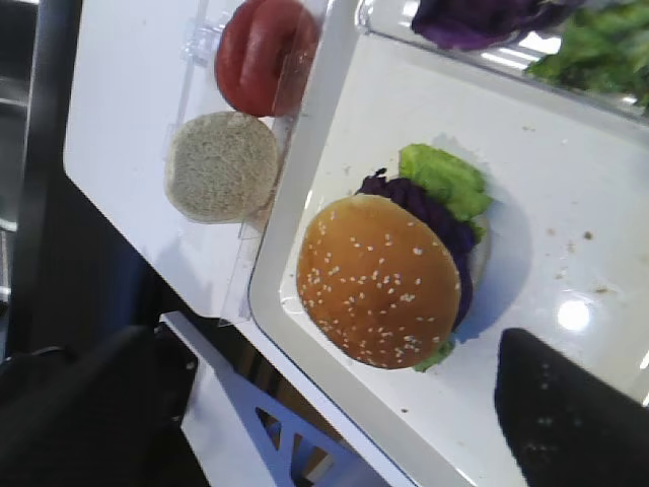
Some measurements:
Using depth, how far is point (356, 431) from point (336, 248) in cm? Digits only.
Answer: 17.1
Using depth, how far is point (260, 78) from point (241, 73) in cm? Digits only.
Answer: 1.3
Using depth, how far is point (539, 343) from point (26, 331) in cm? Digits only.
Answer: 95.9
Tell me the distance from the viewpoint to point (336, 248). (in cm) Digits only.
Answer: 24.3
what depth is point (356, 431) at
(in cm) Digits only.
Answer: 35.0
